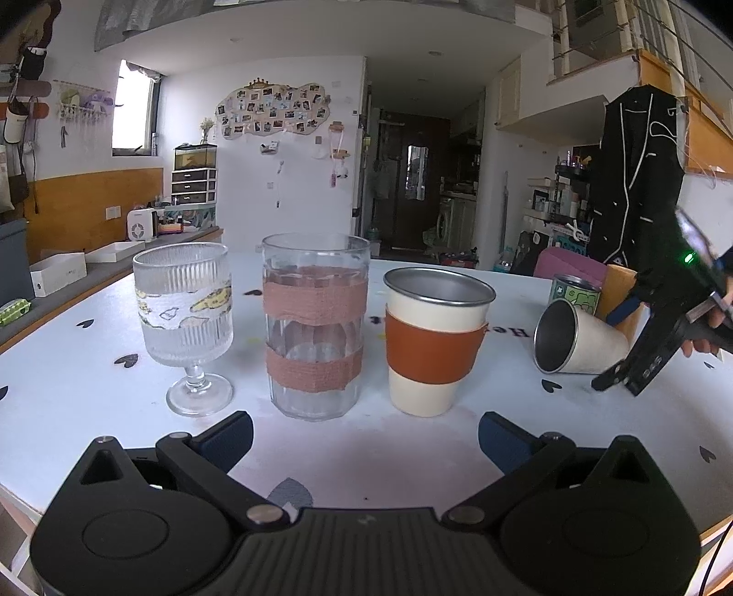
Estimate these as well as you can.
Point to a white table, then give the depth in cm. Answer in JSON. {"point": [412, 454], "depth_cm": 22.4}
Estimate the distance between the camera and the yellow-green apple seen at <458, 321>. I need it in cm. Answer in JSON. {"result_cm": null}
Please report the distance between the lens and the sleeved cup seen at <435, 339>. I need it in cm. Answer in JSON. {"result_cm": 22.3}
How far does the spot at <427, 302> sit from the spot at <222, 135>? I need it in cm. Answer in JSON. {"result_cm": 279.8}
